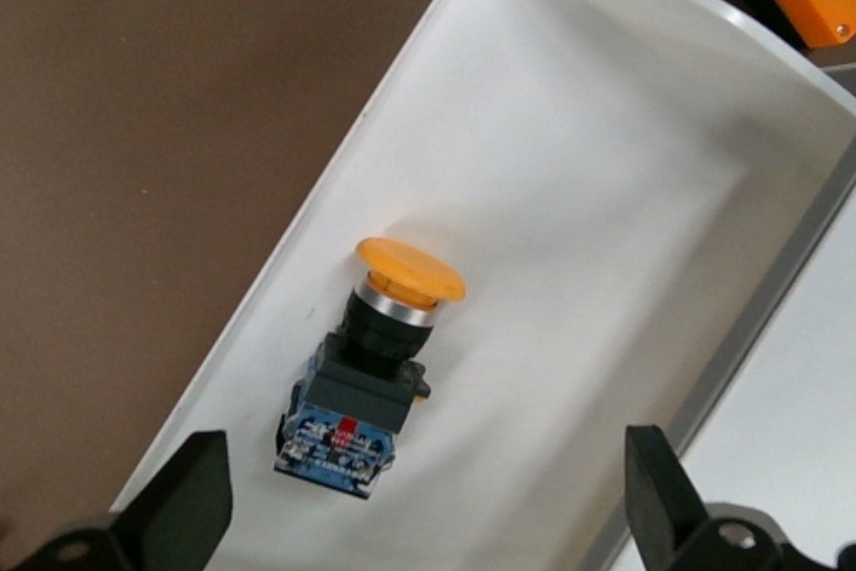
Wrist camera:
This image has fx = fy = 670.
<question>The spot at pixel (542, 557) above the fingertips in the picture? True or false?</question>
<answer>False.</answer>
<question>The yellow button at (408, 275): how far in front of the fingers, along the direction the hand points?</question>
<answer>Estimated 5.1 cm.</answer>
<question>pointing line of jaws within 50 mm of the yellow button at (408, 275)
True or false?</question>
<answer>True</answer>
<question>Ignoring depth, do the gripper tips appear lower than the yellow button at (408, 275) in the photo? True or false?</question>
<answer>True.</answer>
